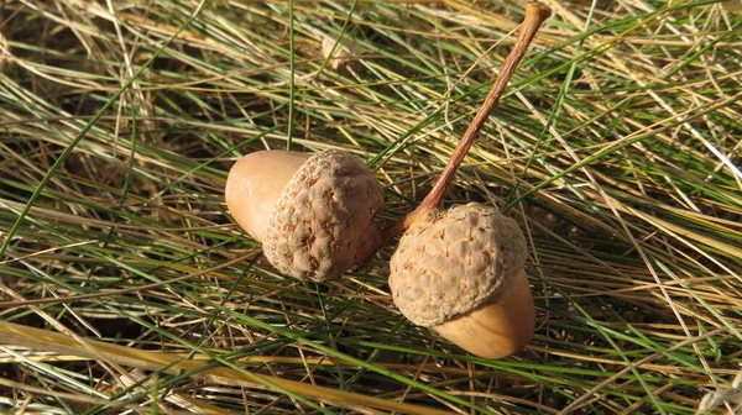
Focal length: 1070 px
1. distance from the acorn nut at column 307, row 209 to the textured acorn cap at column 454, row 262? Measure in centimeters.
About 2.1cm.
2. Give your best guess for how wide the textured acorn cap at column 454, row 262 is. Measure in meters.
0.019m, roughly.
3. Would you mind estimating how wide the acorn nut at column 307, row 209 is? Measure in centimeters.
Roughly 1.8cm.
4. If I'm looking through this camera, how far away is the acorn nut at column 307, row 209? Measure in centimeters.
The acorn nut at column 307, row 209 sits about 14.5cm away.
